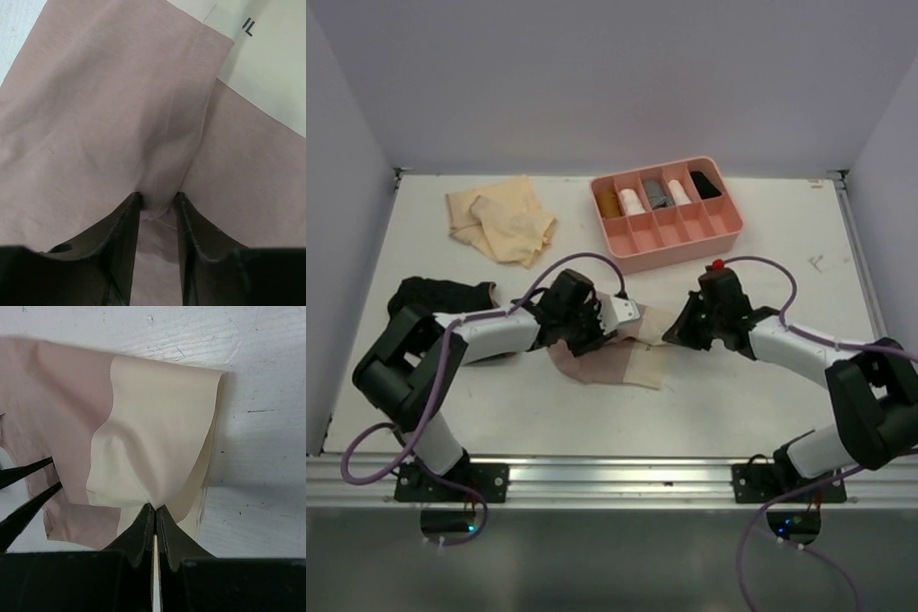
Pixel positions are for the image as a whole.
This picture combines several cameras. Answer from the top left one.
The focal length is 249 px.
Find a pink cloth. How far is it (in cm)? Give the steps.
Location: (93, 115)
Endpoints: (2, 84), (270, 244)
Span in pixels = sqrt((270 - 2)^2 + (244 - 84)^2) = 312 px
Real span: about 18.8 cm
Distance from the camera = focal length * real span / span in pixels = 249 * 18.8 / 312 = 15.0 cm
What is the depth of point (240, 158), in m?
0.14
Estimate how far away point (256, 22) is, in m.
0.13
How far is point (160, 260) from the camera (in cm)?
14.9
